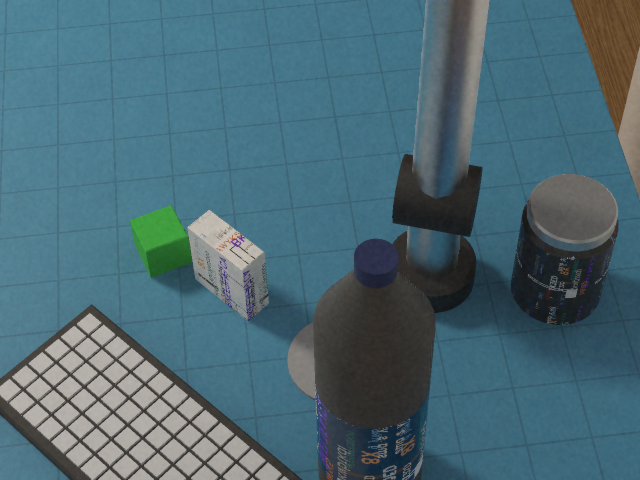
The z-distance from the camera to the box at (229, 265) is 117.9 centimetres.
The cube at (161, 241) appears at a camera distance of 123.5 centimetres.
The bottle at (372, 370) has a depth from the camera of 92.1 centimetres.
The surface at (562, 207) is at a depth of 114.3 centimetres.
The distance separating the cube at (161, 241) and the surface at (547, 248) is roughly 35.7 centimetres.
